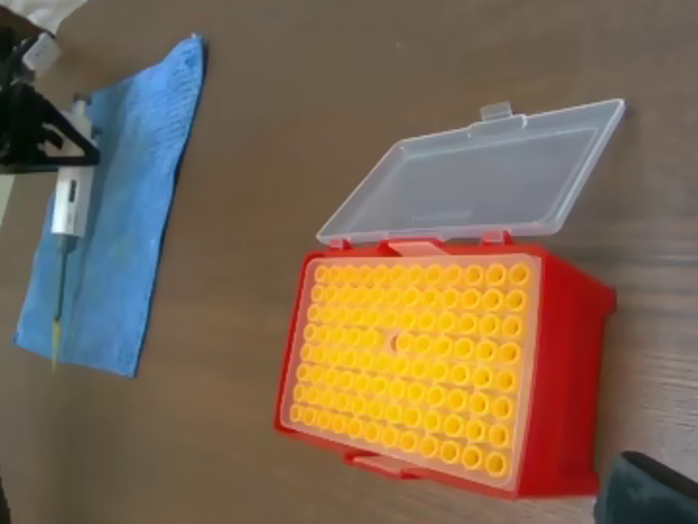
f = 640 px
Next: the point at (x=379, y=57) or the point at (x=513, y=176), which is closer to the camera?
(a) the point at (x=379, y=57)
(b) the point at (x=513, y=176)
(b)
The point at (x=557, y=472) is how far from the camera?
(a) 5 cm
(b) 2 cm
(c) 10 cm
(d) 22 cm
(d)
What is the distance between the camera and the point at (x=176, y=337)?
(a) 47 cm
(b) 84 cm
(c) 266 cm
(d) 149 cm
(a)
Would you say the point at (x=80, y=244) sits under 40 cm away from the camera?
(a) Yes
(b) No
(b)
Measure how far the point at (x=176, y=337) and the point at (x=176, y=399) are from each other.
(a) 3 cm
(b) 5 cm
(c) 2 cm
(b)
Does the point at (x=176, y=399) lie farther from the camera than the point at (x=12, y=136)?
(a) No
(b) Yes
(a)
